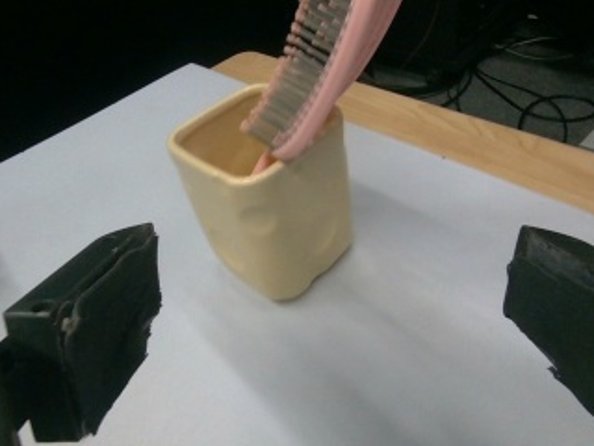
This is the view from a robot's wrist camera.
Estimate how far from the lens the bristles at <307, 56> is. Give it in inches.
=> 6.5
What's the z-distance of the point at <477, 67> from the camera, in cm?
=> 159.6
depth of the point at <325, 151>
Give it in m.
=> 0.213
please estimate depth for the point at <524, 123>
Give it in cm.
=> 132.0
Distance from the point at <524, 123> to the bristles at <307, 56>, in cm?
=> 139.3
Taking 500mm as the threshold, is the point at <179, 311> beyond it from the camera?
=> Nope.
